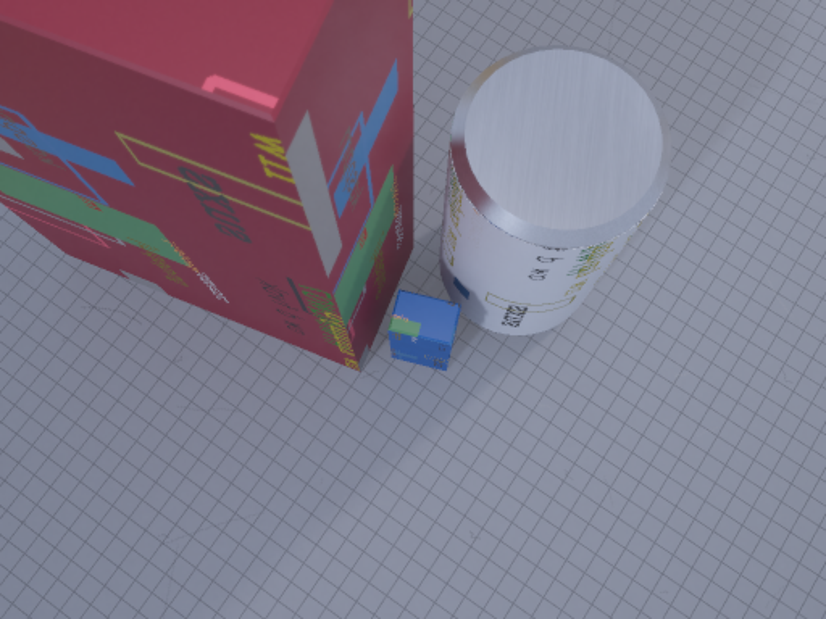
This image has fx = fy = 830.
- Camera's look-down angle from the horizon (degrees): 75
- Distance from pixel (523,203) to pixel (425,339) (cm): 8
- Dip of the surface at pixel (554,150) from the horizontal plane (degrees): 0
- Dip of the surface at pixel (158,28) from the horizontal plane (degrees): 0
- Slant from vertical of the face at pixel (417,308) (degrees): 90
